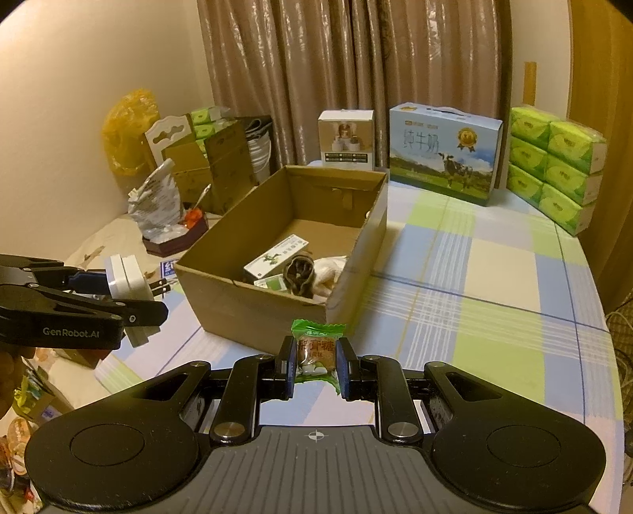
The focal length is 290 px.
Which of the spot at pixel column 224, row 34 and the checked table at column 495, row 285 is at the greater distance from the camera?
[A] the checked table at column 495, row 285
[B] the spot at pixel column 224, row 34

[B] the spot at pixel column 224, row 34

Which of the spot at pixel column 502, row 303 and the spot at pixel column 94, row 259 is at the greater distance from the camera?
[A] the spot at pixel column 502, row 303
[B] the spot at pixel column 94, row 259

[B] the spot at pixel column 94, row 259

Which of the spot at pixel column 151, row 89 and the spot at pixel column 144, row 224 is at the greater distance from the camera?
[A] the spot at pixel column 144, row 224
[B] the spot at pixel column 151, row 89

[B] the spot at pixel column 151, row 89

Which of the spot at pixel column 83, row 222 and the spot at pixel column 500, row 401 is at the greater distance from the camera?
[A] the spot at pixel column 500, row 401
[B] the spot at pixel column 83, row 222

[B] the spot at pixel column 83, row 222

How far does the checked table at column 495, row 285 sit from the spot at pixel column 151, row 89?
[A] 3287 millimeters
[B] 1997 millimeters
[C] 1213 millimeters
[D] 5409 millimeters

[B] 1997 millimeters

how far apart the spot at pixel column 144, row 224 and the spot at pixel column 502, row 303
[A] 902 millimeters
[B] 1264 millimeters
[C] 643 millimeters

[B] 1264 millimeters

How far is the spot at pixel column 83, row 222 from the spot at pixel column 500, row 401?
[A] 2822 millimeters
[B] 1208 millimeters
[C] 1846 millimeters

[C] 1846 millimeters

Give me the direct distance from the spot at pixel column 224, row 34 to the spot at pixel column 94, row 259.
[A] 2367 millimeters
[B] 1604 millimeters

[B] 1604 millimeters

